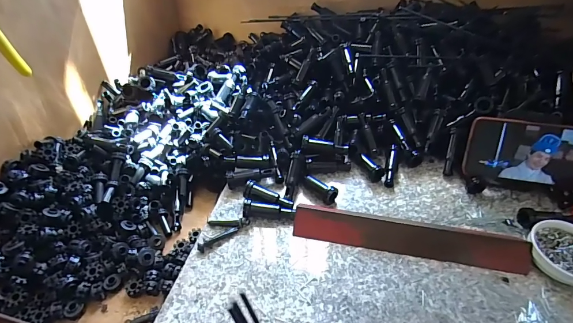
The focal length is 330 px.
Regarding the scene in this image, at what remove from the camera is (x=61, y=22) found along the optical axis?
0.454 metres

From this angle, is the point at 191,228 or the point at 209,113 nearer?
the point at 191,228

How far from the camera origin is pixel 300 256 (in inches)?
14.88

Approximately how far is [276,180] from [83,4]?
0.390m

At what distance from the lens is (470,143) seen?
0.437m

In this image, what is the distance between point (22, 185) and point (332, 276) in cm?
38.5

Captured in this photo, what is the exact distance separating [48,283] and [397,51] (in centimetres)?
58.0

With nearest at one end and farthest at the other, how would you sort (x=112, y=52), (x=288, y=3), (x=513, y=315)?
1. (x=513, y=315)
2. (x=112, y=52)
3. (x=288, y=3)

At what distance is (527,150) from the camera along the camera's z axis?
0.420 meters

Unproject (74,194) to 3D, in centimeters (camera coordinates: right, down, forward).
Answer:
(-26.0, 4.0, 40.2)

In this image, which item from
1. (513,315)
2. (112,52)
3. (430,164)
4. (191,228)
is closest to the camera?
(513,315)

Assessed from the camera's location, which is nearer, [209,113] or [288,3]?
[209,113]

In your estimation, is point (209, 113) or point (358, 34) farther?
point (358, 34)

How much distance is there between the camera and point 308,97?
0.526 meters

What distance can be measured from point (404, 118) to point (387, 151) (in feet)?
0.202

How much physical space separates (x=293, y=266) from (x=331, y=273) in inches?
1.69

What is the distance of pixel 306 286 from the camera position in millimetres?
353

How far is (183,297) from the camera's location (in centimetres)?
34.5

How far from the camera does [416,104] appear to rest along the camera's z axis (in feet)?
1.649

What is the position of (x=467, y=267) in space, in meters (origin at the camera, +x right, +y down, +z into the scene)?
(0.203, 0.119, 0.369)

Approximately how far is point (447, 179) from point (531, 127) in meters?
0.117

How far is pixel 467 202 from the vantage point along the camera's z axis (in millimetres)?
438

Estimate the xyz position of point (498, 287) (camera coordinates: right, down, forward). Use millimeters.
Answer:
(227, 135, 353)
